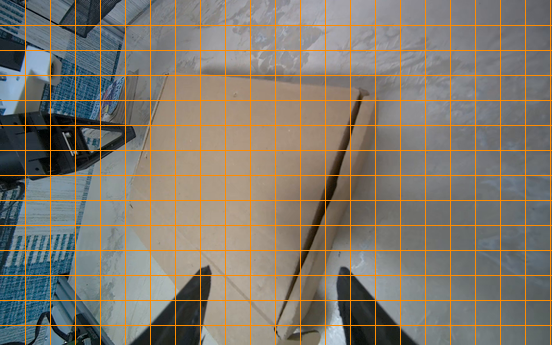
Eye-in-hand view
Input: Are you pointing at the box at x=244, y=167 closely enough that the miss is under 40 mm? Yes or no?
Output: yes
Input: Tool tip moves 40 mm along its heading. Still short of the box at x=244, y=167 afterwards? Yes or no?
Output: yes
